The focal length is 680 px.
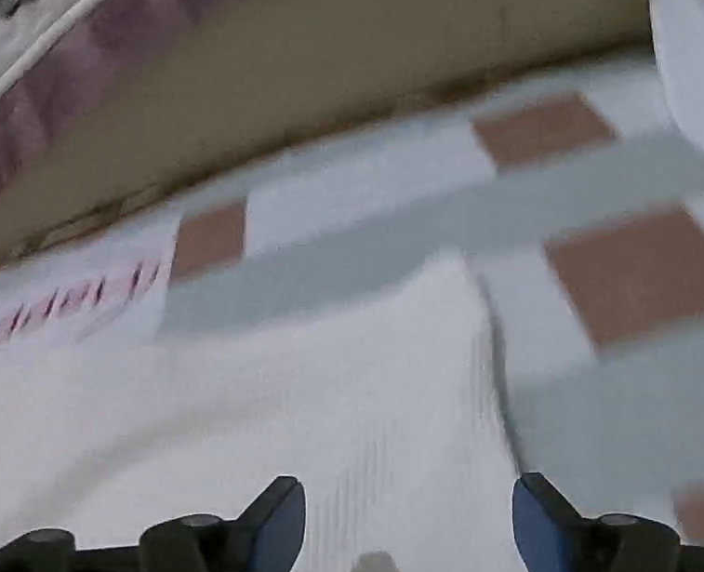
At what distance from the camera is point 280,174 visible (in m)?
0.425

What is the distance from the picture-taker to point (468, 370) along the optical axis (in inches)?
10.09

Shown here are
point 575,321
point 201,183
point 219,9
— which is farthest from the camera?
point 201,183

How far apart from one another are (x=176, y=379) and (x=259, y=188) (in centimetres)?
16.5

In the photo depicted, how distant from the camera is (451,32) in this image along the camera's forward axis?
421 mm

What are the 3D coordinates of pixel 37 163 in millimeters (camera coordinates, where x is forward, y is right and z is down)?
(439, -217, -86)

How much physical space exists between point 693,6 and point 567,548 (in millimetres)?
388

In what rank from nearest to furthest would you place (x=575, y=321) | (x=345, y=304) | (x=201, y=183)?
(x=575, y=321) → (x=345, y=304) → (x=201, y=183)

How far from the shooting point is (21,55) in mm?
391

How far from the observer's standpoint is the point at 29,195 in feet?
1.487

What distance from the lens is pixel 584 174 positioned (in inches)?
12.95

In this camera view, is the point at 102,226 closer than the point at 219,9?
No

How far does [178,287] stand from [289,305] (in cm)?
7.8

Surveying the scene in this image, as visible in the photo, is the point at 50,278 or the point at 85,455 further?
the point at 50,278

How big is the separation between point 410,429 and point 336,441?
0.028 meters

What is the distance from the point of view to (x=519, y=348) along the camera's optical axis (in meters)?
0.257

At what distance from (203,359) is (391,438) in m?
0.101

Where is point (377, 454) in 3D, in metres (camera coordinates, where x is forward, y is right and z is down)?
(0.240, 0.008, 0.059)

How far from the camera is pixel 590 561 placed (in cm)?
9.0

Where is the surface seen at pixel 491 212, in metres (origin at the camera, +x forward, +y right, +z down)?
(0.329, 0.067, -0.036)

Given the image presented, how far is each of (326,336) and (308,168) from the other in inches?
6.10

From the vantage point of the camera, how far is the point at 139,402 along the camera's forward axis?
28.4 cm

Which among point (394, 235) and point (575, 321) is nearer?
point (575, 321)
